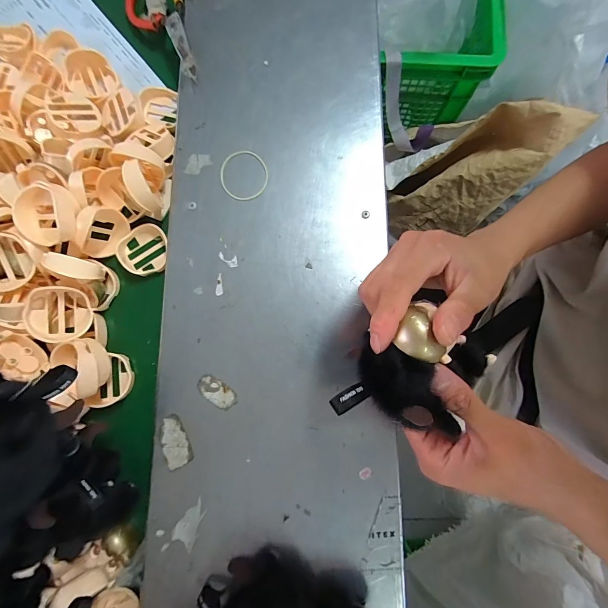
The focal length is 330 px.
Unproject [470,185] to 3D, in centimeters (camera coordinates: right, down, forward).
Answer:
(30.6, -21.8, 60.0)

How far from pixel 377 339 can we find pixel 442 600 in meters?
0.59

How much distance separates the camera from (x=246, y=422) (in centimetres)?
32.2

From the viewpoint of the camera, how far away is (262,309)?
0.34 meters

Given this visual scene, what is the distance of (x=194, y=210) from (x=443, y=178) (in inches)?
19.41

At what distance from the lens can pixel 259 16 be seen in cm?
38.8

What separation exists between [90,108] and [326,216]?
310 millimetres

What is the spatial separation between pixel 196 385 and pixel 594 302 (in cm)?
42.2

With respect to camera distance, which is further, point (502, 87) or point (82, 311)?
point (502, 87)

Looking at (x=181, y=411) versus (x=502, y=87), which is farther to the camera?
(x=502, y=87)

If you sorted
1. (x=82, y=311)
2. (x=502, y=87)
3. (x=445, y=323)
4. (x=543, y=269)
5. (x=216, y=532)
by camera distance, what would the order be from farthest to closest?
(x=502, y=87) > (x=543, y=269) > (x=82, y=311) > (x=216, y=532) > (x=445, y=323)

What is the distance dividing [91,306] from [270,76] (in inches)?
13.02

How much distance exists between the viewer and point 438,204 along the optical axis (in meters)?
0.65

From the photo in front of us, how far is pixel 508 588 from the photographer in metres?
0.50

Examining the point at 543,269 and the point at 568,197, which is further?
the point at 543,269

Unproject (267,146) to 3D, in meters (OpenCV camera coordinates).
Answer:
(-0.042, -0.180, 0.372)

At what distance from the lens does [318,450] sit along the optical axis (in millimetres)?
319

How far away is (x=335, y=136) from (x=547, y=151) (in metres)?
0.38

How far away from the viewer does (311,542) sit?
303mm

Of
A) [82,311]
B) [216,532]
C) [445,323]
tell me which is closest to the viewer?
[445,323]

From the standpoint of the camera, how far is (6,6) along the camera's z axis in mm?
432

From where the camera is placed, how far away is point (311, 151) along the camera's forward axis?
0.37 meters

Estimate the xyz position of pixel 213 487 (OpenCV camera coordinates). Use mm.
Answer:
(-86, 175, 312)
